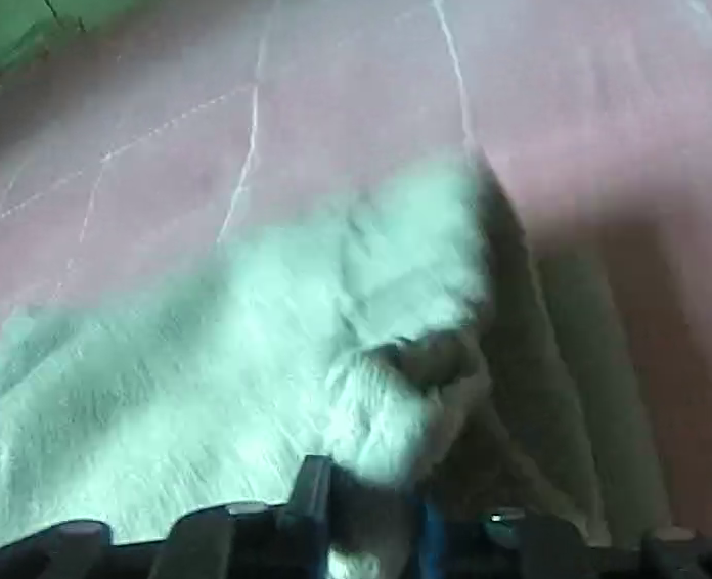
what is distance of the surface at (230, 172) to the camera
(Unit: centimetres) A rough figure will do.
52 centimetres
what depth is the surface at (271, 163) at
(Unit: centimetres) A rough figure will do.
50 centimetres
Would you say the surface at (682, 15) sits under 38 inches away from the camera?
yes
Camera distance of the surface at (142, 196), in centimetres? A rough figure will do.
56 centimetres
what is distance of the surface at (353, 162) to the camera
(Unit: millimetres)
440 millimetres
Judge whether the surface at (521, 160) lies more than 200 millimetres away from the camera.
yes
